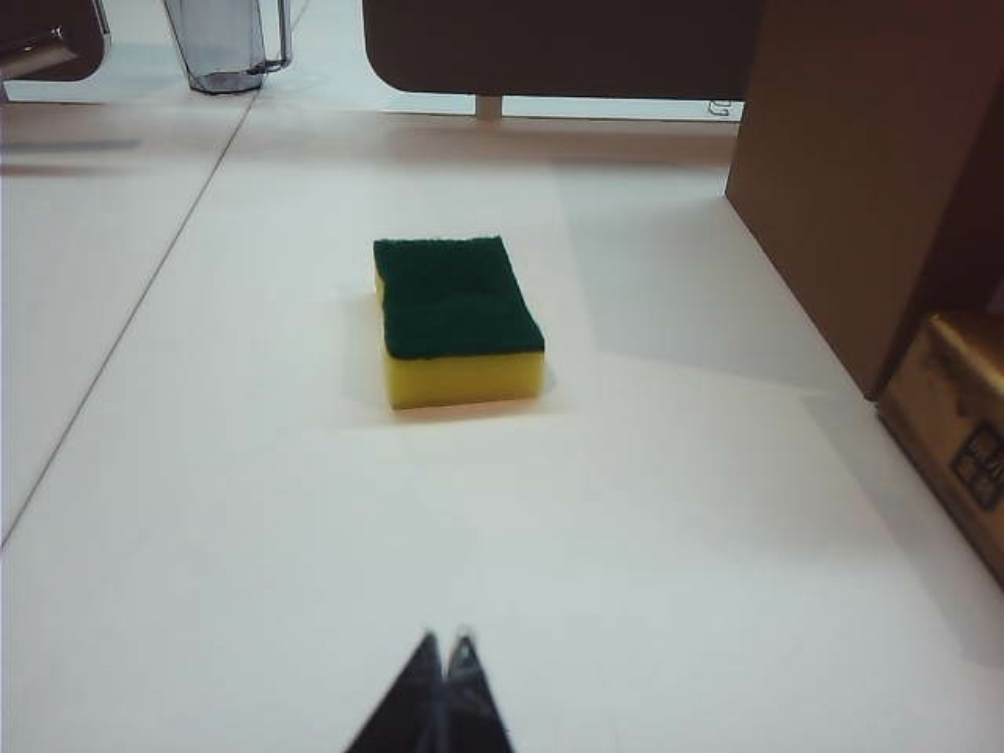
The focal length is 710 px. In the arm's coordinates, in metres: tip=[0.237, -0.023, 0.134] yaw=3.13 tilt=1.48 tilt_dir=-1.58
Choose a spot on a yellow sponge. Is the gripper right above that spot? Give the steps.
Yellow sponge: pixel (458, 322)
Going straight down, the gripper lands: below the image
Gap right in the image ~ -0.019 m
Gap up in the image ~ 0.222 m
Image right, in the arm's axes = (cos(yaw), sin(yaw)) = (cos(3.13), sin(3.13)) = (-1.000, 0.012)
Image up, in the arm's axes = (-sin(yaw), cos(yaw)) = (-0.012, -1.000)
Move = gap right * image right + gap up * image up = -0.019 * (-1.000, 0.012) + 0.222 * (-0.012, -1.000) = (0.016, -0.222) m
Target = tip + move = (0.237, -0.023) + (0.016, -0.222) = (0.253, -0.245) m
Length of the move = sqrt(0.016**2 + (-0.222)**2) = 0.223 m
Lined up (within 0.02 m)? 0.223 >= 0.02, so no
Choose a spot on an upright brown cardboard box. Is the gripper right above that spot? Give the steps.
Upright brown cardboard box: pixel (871, 174)
Going straight down, the gripper lands: below the image
Gap right in the image ~ 0.170 m
Gap up in the image ~ 0.273 m
Image right, in the arm's axes = (cos(yaw), sin(yaw)) = (cos(3.13), sin(3.13)) = (-1.000, 0.012)
Image up, in the arm's axes = (-sin(yaw), cos(yaw)) = (-0.012, -1.000)
Move = gap right * image right + gap up * image up = 0.170 * (-1.000, 0.012) + 0.273 * (-0.012, -1.000) = (-0.173, -0.271) m
Target = tip + move = (0.237, -0.023) + (-0.173, -0.271) = (0.064, -0.294) m
Length of the move = sqrt((-0.173)**2 + (-0.271)**2) = 0.322 m
Lined up (within 0.02 m)? 0.322 >= 0.02, so no
